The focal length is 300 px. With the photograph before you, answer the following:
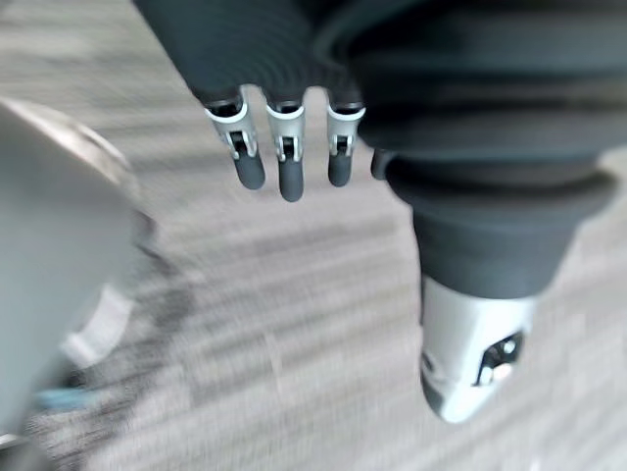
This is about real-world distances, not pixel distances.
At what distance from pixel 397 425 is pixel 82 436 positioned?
0.665 metres

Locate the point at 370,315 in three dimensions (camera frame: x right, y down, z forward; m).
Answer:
(0.118, 0.174, 0.716)

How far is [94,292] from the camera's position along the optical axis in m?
0.134

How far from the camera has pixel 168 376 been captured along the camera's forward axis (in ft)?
1.771

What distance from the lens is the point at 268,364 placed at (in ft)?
2.021

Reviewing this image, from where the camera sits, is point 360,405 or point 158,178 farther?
point 360,405

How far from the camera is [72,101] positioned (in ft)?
1.561

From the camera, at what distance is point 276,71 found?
83mm

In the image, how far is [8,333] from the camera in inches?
4.03

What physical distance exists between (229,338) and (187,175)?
0.319m

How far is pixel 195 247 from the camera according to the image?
55.2 centimetres

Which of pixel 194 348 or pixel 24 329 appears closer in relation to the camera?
pixel 24 329

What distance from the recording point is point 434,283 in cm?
9.1

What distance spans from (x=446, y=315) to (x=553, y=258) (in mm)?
37

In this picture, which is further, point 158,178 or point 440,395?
point 158,178

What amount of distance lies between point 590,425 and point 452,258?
164.1cm

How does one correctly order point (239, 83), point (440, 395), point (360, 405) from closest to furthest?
point (239, 83)
point (440, 395)
point (360, 405)

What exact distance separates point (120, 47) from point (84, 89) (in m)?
0.094

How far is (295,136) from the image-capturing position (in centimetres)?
16.3

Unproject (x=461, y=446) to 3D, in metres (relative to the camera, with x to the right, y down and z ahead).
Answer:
(0.404, 0.587, 0.856)

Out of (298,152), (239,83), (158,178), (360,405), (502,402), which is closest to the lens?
(239,83)

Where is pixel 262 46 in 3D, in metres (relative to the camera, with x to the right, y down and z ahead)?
(-0.015, -0.049, 0.074)

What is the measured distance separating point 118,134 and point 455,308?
0.596m
